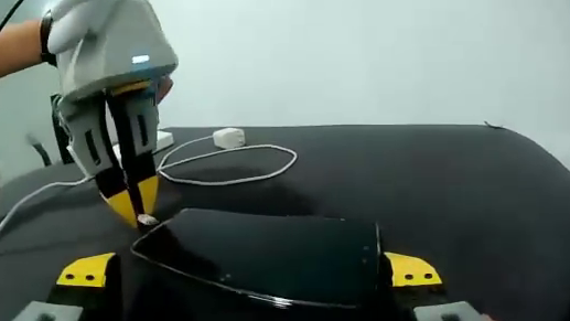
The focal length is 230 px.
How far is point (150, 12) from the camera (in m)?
0.108
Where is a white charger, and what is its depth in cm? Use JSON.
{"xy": [228, 139], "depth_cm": 42.2}
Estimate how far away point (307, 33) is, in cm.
46.5
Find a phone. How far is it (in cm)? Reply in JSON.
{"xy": [254, 271], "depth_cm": 11.4}
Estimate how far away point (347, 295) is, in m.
0.085
